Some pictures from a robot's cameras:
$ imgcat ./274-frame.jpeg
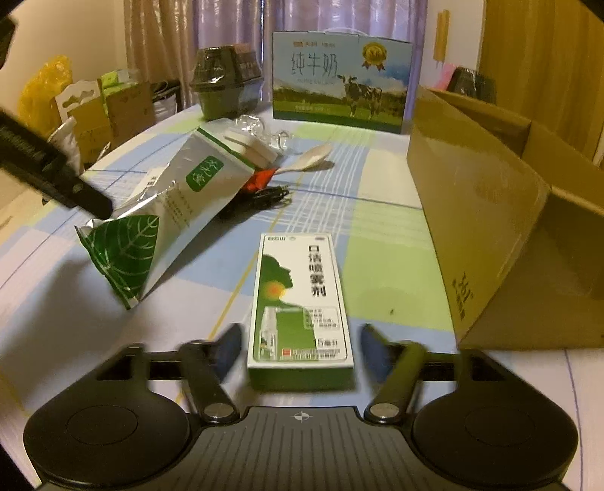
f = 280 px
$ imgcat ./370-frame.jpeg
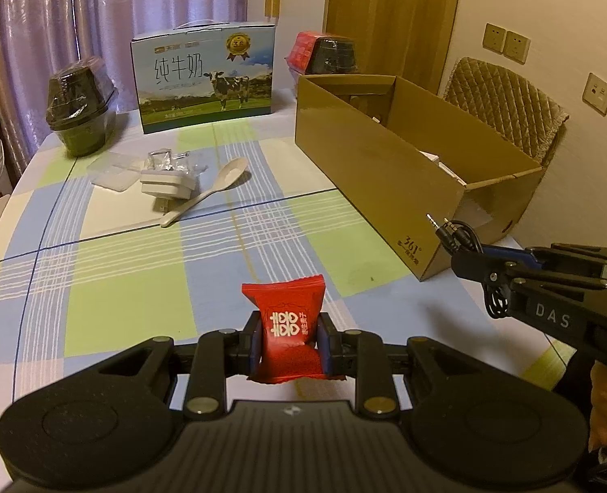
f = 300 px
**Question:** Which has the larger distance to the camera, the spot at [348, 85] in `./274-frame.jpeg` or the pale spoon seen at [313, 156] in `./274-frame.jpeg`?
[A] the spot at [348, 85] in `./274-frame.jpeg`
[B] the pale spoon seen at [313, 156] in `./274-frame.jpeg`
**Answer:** [A] the spot at [348, 85] in `./274-frame.jpeg`

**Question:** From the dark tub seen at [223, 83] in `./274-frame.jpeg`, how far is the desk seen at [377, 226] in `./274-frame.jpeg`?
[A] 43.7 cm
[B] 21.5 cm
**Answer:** [A] 43.7 cm

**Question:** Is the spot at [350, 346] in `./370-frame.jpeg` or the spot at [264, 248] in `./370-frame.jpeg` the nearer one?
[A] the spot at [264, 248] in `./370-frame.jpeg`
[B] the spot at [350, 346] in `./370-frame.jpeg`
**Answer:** [B] the spot at [350, 346] in `./370-frame.jpeg`

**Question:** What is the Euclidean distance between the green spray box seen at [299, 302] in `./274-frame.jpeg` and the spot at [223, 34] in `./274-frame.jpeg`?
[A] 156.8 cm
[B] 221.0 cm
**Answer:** [A] 156.8 cm

